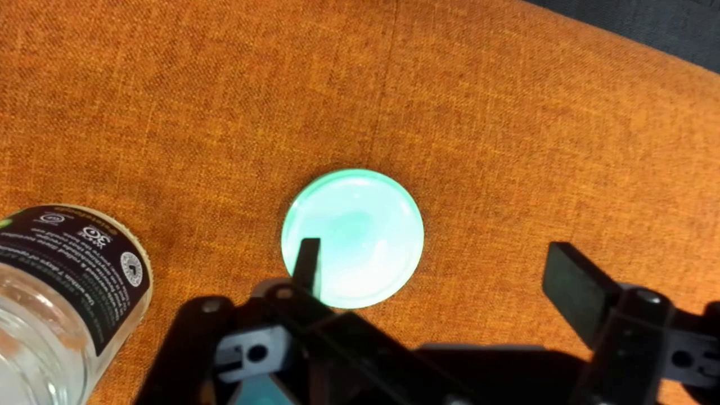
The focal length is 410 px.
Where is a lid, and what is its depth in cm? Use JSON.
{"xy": [353, 210], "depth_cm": 24.4}
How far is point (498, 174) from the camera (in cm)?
26.5
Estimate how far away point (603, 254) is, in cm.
28.7
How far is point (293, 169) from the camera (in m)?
0.24
